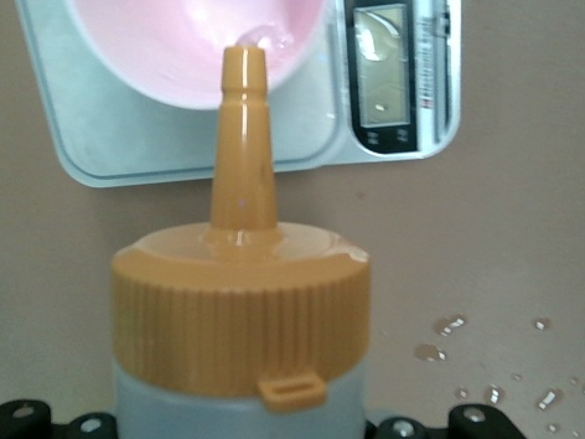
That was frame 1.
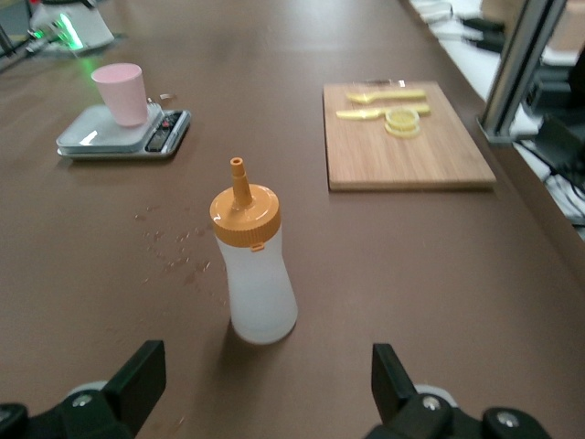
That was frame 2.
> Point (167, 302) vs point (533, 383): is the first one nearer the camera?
no
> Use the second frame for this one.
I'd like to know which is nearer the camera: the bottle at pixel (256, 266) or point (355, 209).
the bottle at pixel (256, 266)
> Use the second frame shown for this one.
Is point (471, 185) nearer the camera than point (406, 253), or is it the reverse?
point (406, 253)
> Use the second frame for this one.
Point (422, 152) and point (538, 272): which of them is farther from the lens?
point (422, 152)
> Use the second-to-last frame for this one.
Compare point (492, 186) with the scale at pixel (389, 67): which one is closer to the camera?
the scale at pixel (389, 67)
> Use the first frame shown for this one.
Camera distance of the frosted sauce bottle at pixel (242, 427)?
80 millimeters
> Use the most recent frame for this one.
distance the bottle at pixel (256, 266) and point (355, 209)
245 millimeters
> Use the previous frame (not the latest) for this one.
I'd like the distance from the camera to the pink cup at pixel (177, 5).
184 millimeters
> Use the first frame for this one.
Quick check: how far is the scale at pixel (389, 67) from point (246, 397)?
181 millimeters
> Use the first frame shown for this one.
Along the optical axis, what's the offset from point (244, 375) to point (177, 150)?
155 millimeters
